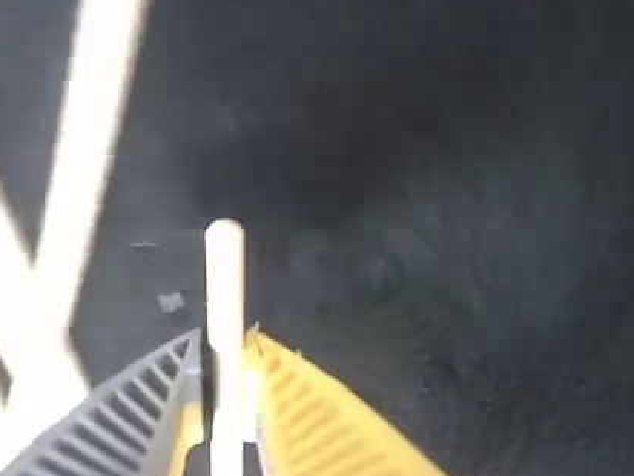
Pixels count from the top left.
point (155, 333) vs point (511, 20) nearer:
point (511, 20)
